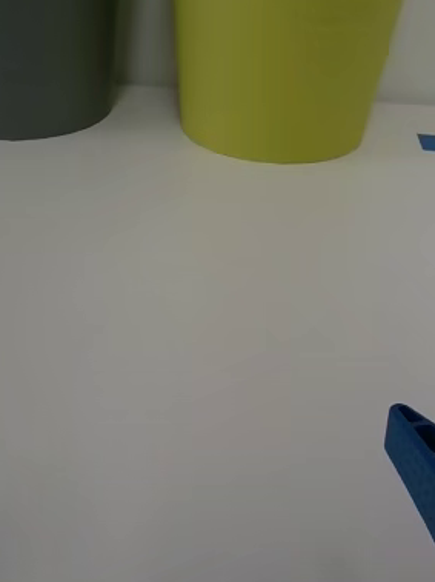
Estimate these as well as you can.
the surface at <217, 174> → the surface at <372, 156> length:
0.134 m
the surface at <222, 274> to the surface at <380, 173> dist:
0.192 m
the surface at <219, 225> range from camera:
0.388 m
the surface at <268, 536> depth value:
0.216 m
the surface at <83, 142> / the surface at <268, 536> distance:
0.364 m
